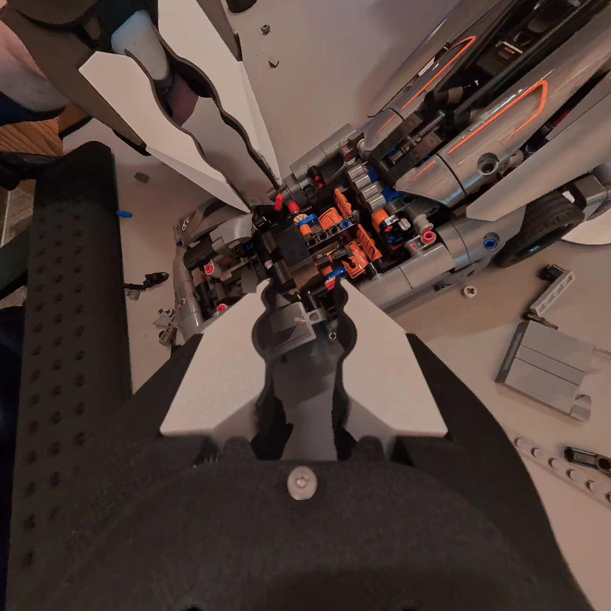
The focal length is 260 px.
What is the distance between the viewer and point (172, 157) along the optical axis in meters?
0.15

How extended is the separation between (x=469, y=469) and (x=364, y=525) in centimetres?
2.8

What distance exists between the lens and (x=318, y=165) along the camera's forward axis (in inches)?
6.70

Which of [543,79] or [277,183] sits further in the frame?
[277,183]

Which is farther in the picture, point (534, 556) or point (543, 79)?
point (543, 79)

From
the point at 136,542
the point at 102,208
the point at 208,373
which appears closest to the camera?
the point at 136,542

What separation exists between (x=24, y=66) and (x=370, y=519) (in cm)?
33.4

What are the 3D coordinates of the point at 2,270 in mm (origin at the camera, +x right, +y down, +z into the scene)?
(-539, -61, 456)

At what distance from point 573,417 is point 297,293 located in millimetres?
160

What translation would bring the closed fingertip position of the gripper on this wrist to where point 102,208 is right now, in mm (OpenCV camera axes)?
(-214, -87, 117)

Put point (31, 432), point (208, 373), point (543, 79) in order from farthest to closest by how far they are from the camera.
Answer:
point (31, 432) → point (543, 79) → point (208, 373)

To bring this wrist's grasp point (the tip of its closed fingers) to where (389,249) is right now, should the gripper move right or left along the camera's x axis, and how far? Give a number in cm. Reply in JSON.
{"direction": "right", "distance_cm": 4.6}

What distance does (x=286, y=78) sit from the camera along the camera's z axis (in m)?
0.27

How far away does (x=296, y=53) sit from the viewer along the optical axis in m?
0.28

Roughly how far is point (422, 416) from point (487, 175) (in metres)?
0.11

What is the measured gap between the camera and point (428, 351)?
86 mm

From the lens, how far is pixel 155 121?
14.0 cm

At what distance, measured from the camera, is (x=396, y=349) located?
0.09 m

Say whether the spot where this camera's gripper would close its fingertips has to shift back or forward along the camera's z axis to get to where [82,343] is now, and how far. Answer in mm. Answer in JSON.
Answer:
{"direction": "forward", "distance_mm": 63}

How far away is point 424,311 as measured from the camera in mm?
173

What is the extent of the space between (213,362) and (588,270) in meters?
0.22

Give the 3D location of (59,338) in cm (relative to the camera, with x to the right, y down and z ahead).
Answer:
(-21.6, 2.9, 22.5)

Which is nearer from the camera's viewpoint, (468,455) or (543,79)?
(468,455)

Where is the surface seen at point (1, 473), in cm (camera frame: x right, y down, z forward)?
(-25.7, 14.2, 21.7)

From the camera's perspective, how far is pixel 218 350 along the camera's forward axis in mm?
86

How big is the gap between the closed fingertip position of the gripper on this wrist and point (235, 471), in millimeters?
113

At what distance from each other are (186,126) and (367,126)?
9.45 inches
